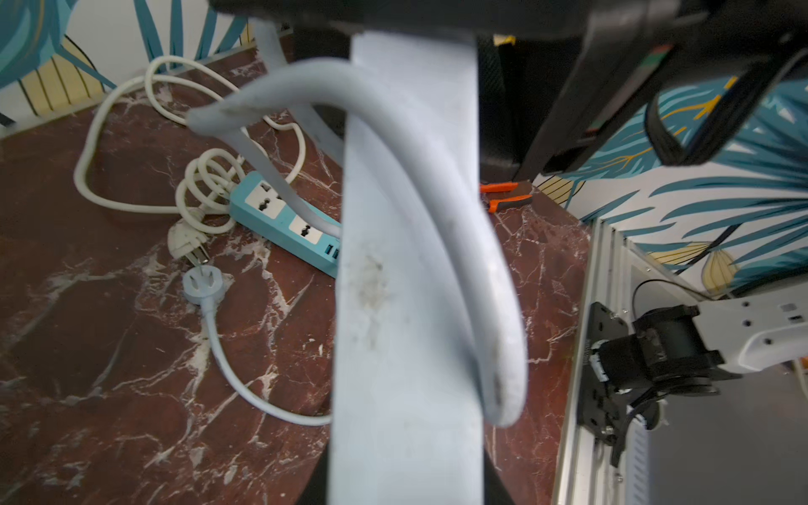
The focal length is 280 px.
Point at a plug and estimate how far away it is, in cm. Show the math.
Location: (203, 283)
Opposite edges: (188, 270), (220, 300)
Span in the image = sqrt((220 - 188)**2 + (300 - 270)**2) = 44 px
Physical span ~ 4.2 cm
Distance from the camera = focal length * physical span / span in the image = 280 * 4.2 / 44 = 26.7 cm
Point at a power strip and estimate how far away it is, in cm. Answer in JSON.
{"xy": [259, 209], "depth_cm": 30.7}
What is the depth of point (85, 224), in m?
0.29
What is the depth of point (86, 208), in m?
0.29
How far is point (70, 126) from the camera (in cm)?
32.7
